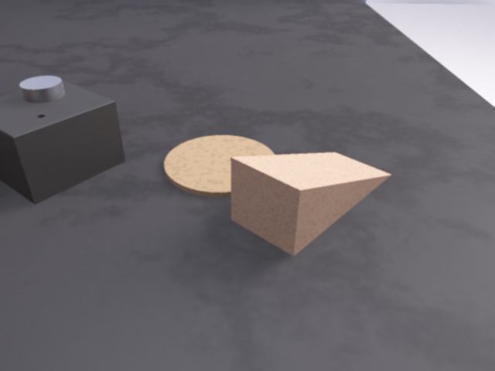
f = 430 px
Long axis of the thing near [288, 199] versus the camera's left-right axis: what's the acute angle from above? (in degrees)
~48 deg

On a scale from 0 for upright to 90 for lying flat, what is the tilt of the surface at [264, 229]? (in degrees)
~0 deg

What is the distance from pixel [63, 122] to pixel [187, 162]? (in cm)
~9.1 cm

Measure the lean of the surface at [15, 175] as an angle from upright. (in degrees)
~0 deg

